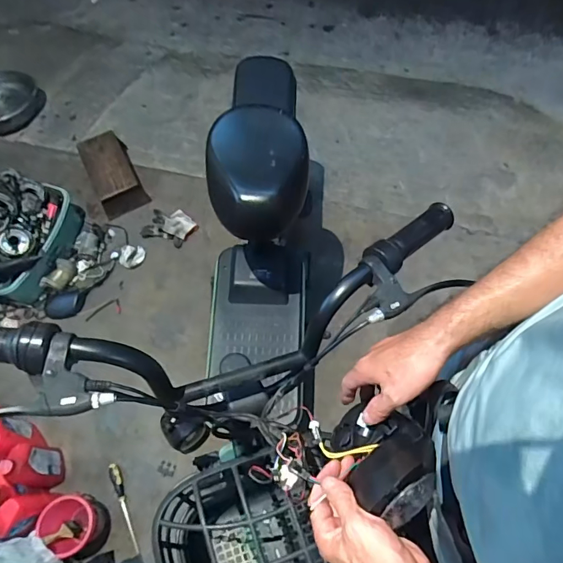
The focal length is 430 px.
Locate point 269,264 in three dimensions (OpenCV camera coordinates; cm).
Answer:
(-3.2, -4.8, 128.2)

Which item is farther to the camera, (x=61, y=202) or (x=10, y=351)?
(x=61, y=202)

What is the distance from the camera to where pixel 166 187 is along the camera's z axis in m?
1.96

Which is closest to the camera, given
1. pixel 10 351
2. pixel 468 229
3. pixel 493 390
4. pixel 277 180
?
pixel 493 390

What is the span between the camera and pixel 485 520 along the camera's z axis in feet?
0.94

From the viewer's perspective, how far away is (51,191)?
5.762 feet

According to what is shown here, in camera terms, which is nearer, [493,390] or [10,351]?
[493,390]

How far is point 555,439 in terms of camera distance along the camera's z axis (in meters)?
0.24

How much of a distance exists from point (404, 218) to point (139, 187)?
1.12m

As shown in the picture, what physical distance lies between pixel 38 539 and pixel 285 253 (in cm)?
105.3

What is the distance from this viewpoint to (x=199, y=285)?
1673 millimetres

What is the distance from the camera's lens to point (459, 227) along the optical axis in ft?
5.64

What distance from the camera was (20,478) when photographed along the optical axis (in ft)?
4.10

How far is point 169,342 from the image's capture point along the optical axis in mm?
1558

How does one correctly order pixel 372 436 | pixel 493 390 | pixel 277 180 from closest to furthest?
pixel 493 390
pixel 372 436
pixel 277 180

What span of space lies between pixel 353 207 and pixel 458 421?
5.127 feet

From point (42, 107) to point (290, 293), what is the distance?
1940 millimetres

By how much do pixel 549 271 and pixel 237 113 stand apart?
806 millimetres

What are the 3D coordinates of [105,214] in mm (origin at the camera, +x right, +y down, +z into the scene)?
(-727, -273, 1880)

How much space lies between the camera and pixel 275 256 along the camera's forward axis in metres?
1.29

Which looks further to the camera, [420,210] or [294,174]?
[420,210]

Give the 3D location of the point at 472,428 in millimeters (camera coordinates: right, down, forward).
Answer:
(146, 112, 314)

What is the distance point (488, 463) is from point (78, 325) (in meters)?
1.65
